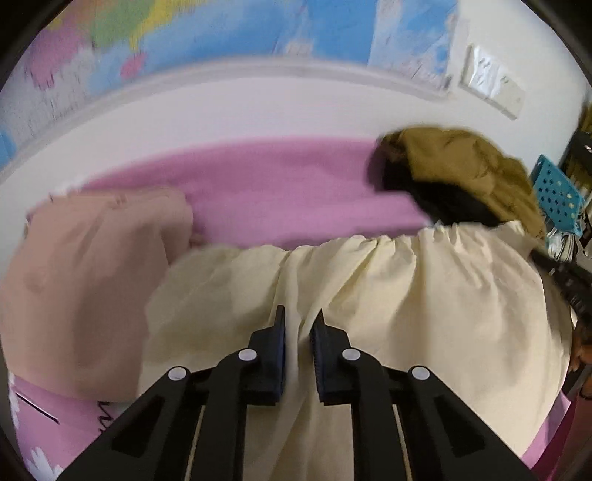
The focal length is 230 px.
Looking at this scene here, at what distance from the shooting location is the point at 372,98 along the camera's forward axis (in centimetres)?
22.4

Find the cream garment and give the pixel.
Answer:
(426,296)

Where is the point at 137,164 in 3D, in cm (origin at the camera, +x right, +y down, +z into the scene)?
(-19.2, -10.7, 21.2)

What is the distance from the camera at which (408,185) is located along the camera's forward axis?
28.0 cm

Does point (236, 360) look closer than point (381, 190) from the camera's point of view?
Yes

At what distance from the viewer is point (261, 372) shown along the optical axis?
76mm

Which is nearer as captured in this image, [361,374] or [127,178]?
[361,374]

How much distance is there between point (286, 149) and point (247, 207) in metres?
0.086

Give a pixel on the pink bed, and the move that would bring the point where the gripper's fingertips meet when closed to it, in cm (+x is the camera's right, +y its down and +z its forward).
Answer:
(289, 192), offset (-0.8, -10.5, 13.3)

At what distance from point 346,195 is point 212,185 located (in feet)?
0.554

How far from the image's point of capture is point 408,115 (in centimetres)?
24.8

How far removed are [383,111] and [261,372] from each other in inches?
12.21

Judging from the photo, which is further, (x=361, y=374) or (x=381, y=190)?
(x=381, y=190)

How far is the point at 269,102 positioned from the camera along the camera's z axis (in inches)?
8.22

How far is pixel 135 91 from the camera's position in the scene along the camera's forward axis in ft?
0.474

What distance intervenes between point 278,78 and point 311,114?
62 mm

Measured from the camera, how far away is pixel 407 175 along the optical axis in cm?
27.6

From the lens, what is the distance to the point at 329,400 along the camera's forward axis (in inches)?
2.69

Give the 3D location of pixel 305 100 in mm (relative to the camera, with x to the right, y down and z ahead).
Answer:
(11, -172, 215)
